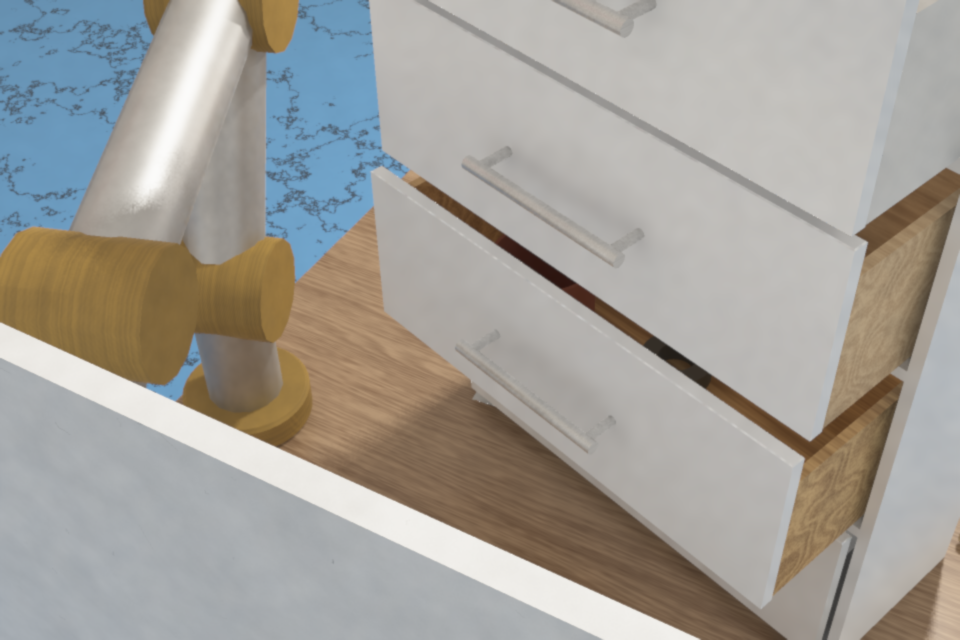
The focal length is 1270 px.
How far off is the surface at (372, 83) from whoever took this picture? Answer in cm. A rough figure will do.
The depth is 327 cm.

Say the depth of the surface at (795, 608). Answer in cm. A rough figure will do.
105 cm from the camera.

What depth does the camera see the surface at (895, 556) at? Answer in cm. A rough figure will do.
The depth is 103 cm.

